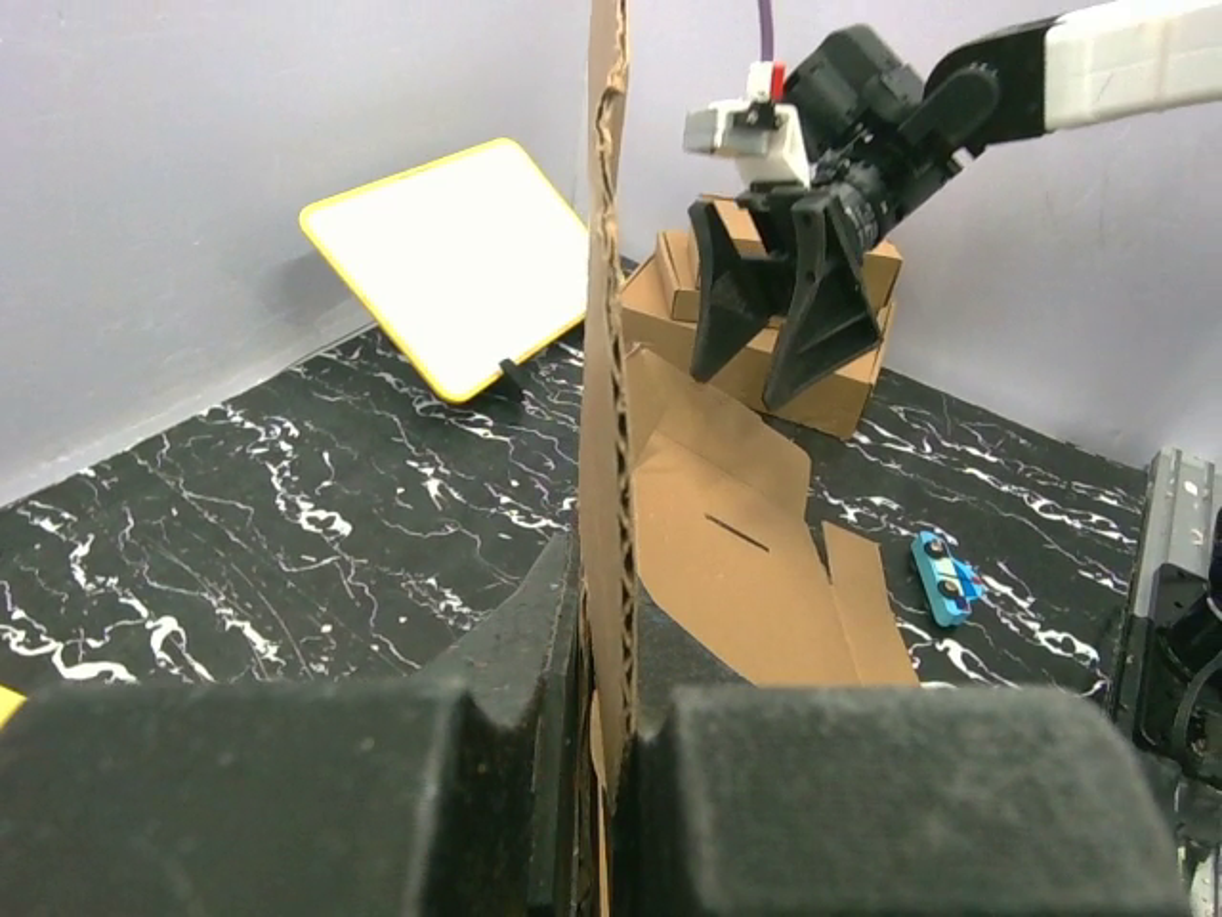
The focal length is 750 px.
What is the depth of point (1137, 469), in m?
0.750
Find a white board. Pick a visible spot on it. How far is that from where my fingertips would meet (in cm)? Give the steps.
Where the fingertips would meet: pixel (587, 559), depth: about 14.9 cm
White board: pixel (464, 253), depth: about 71.0 cm
Ahead = object depth - fingertip depth = 71.0 - 14.9 = 56.1 cm
Right of the fingertips: about -12.4 cm
Down from the fingertips: about -21.9 cm
Total distance = sqrt(ahead^2 + right^2 + down^2) = sqrt(56.1^2 + (-12.4)^2 + (-21.9)^2) = 61.5 cm
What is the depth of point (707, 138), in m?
0.447
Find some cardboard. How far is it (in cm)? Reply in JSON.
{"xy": [833, 402], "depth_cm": 68.9}
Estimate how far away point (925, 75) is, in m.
0.700
